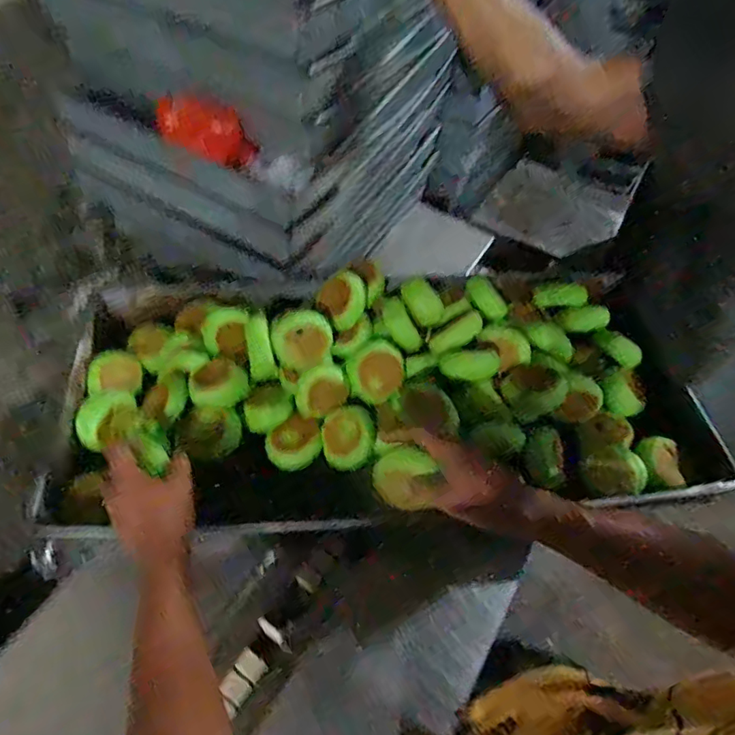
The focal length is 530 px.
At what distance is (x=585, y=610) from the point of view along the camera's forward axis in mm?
586

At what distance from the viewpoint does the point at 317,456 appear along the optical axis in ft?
2.265

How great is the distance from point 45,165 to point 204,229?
28.1cm

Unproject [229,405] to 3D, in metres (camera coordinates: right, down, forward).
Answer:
(-0.175, 0.048, 0.673)

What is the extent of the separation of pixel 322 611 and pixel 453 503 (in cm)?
24.8

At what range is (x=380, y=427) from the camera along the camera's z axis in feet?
2.285

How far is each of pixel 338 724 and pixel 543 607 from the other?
258mm

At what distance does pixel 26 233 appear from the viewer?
0.855 m

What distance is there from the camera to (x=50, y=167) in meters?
0.832

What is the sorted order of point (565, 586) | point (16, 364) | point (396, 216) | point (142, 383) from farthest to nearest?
point (396, 216), point (16, 364), point (142, 383), point (565, 586)

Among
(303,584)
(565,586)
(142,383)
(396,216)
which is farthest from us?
(396,216)

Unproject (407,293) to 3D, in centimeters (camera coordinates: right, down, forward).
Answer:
(5.4, -10.3, 73.9)

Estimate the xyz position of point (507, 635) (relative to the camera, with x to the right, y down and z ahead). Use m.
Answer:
(0.156, 0.300, 0.609)

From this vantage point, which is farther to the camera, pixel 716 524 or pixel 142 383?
pixel 142 383

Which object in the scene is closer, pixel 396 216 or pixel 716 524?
pixel 716 524

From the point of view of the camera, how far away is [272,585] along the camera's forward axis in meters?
0.658

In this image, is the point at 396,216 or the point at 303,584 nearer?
the point at 303,584

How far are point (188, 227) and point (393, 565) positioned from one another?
23.29 inches

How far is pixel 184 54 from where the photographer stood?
66.4 cm

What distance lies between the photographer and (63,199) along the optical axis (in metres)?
0.862

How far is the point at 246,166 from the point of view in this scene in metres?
0.732

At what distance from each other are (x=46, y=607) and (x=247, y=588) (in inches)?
11.42

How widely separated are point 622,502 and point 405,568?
270 millimetres
